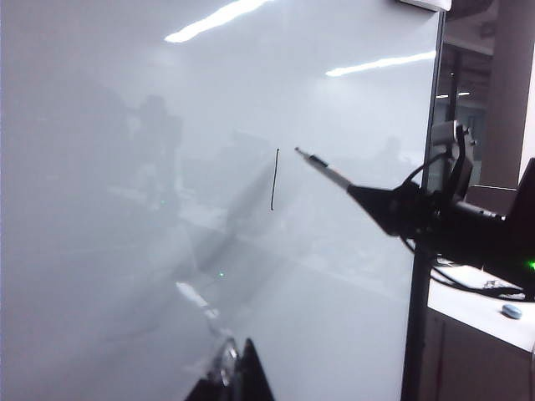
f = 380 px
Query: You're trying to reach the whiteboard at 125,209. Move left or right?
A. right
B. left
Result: B
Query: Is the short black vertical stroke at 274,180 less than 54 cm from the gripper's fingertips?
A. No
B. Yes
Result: B
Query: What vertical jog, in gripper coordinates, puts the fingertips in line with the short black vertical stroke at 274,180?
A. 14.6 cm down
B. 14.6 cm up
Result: A
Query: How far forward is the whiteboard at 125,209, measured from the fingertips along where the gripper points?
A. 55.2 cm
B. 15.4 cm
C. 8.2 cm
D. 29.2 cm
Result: D
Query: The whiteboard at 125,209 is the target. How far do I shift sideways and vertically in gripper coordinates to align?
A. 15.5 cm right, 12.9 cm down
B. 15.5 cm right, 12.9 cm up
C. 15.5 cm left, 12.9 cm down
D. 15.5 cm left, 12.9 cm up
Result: C
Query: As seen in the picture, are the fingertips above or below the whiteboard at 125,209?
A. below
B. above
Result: A
